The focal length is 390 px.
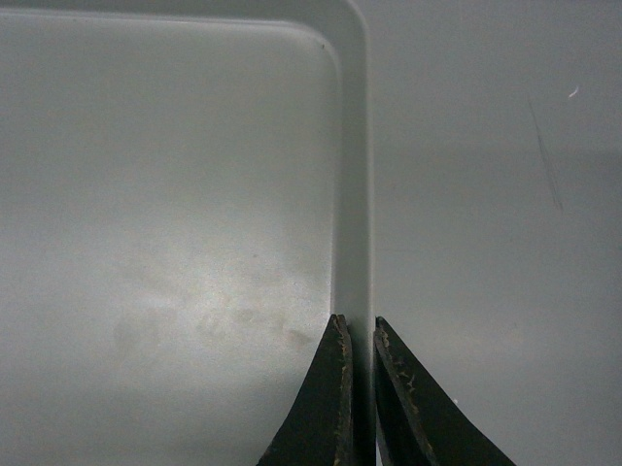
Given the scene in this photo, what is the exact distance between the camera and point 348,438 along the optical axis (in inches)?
2.49

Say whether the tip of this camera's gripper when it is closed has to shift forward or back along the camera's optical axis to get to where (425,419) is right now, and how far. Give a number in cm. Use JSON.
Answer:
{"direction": "back", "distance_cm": 3.5}

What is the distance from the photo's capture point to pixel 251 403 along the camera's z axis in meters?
0.104

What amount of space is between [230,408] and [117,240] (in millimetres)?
57

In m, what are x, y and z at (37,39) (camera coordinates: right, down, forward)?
(-0.094, -0.068, 0.132)

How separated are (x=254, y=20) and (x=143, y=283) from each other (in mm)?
99

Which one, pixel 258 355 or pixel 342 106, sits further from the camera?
pixel 342 106

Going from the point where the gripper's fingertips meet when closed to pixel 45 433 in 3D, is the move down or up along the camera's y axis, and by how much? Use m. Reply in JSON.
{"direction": "down", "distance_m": 0.025}

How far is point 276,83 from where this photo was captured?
13.1 centimetres

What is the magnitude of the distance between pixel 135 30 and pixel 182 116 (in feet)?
0.122

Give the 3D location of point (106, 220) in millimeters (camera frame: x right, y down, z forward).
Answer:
(-61, -6, 113)

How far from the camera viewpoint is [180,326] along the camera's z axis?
10.5 cm

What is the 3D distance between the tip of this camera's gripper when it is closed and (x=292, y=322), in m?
0.017

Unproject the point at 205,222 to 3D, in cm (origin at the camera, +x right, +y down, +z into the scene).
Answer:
(-3.3, -0.5, 11.4)

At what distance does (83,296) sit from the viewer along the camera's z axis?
0.348 feet

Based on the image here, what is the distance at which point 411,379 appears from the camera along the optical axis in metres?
0.075

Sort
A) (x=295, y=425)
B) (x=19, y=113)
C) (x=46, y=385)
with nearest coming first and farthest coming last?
(x=295, y=425)
(x=46, y=385)
(x=19, y=113)

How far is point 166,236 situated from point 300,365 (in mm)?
53

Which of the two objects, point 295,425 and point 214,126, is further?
point 214,126

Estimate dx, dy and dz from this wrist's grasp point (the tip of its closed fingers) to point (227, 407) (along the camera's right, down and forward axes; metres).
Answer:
(-0.032, 0.020, 0.000)

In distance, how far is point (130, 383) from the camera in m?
0.100

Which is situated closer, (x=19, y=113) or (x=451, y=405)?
(x=451, y=405)

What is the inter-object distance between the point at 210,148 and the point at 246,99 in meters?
0.021

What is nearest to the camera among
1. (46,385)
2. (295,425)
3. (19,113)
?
(295,425)

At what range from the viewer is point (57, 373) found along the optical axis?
0.101m

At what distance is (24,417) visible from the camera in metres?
0.099
